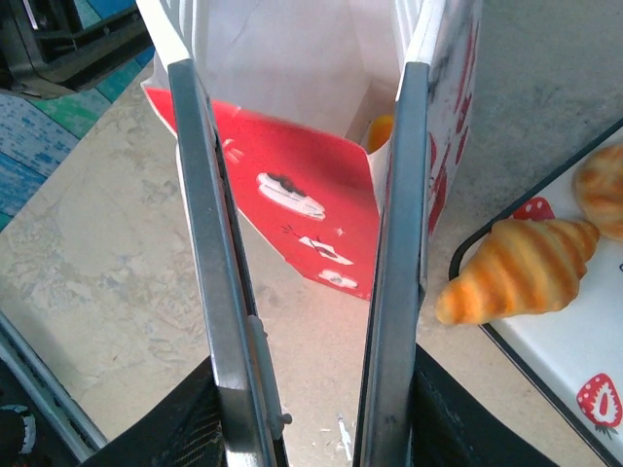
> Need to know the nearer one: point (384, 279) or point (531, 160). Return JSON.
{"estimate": "point (384, 279)"}
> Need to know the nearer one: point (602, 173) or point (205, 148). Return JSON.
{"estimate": "point (205, 148)"}
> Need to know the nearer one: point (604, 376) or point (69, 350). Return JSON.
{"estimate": "point (604, 376)"}
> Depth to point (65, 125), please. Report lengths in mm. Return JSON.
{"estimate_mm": 599}
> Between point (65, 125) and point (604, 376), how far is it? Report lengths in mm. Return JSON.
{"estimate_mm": 746}
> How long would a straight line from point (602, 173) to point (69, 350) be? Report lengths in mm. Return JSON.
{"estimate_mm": 575}
